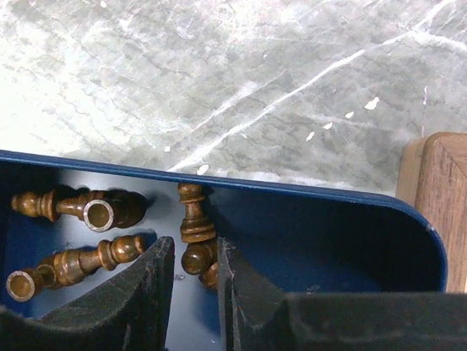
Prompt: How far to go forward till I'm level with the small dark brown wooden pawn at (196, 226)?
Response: ~1.3 centimetres

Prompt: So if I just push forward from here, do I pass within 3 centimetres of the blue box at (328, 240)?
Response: No

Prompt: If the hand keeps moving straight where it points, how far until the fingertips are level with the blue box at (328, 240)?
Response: ~1.1 centimetres

